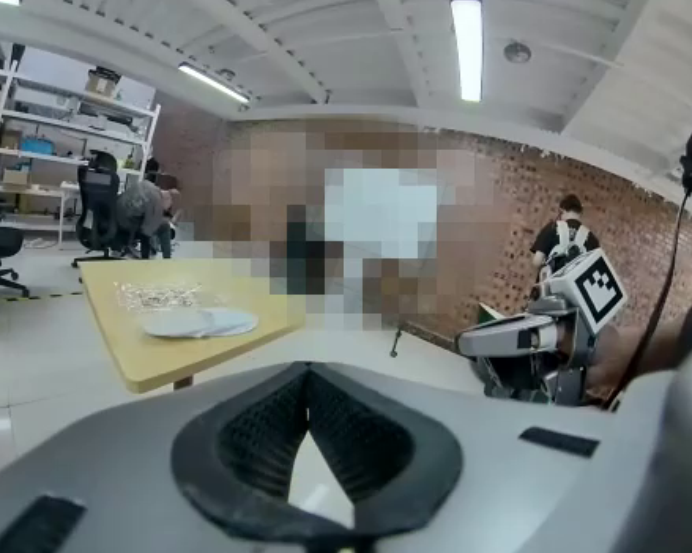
Find the depth of the spot at [399, 290].
=> about 292 centimetres
in the picture how much farther away the spot at [470, 117] is than the spot at [256, 355]
=> about 70 centimetres
closer one? the spot at [273, 295] / the spot at [87, 320]
=> the spot at [273, 295]
Which is further off, the spot at [234, 100] or the spot at [276, 356]?
=> the spot at [234, 100]
